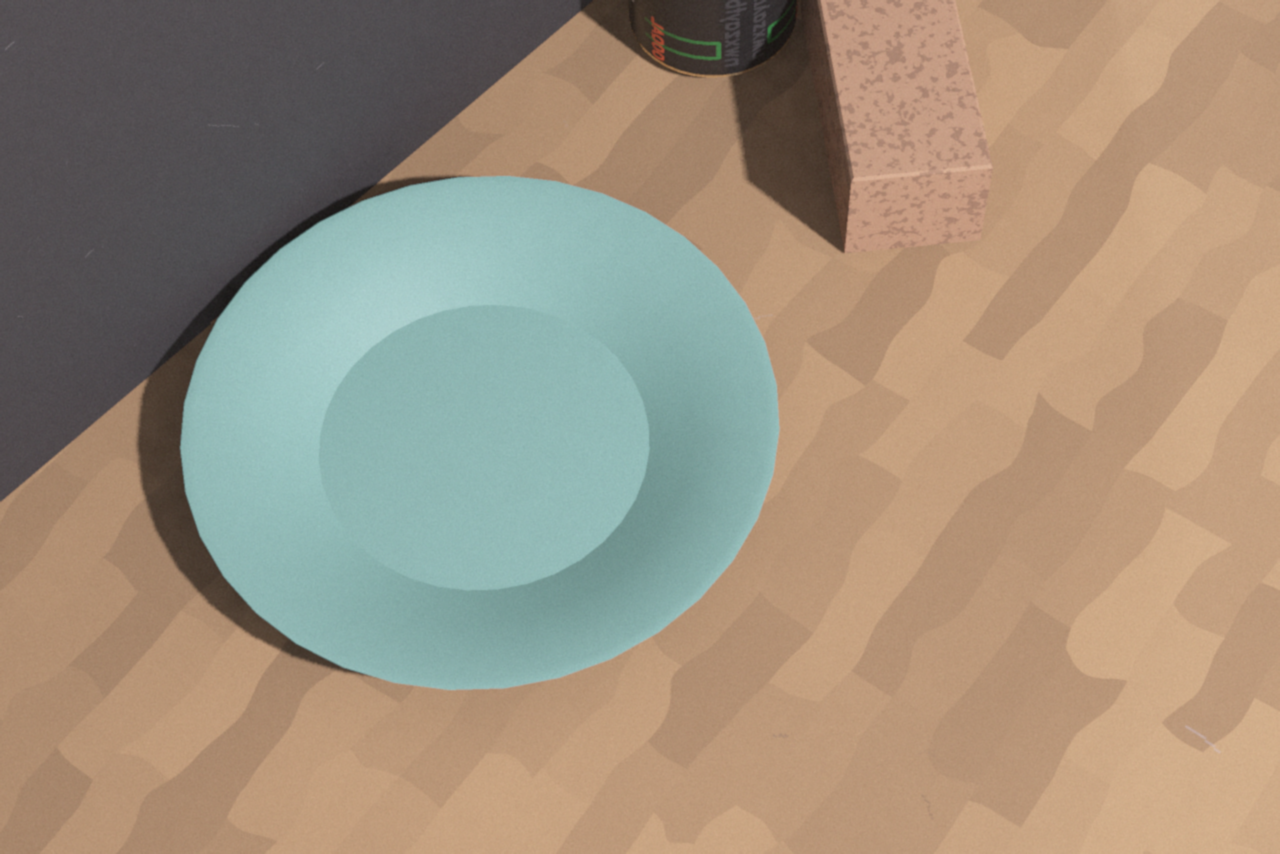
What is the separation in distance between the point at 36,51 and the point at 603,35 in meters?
0.230

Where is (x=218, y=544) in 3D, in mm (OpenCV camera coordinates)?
(-114, 32, 640)

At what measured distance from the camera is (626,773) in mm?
623

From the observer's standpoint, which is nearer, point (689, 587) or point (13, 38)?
point (13, 38)

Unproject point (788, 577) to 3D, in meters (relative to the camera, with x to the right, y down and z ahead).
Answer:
(0.041, 0.041, 0.652)

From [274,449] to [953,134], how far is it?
0.213m

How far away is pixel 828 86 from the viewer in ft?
2.312

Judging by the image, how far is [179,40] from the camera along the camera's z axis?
0.607 m

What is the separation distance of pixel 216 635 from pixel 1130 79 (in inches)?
12.89

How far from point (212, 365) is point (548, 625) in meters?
0.125

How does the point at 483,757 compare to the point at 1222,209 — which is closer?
the point at 483,757

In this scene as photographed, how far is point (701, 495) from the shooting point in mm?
651

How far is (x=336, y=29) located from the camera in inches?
25.90

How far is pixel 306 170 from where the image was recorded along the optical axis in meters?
0.689

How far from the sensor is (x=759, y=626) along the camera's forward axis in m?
0.644

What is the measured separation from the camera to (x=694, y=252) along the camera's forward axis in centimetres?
68.6

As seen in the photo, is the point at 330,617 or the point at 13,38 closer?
the point at 13,38
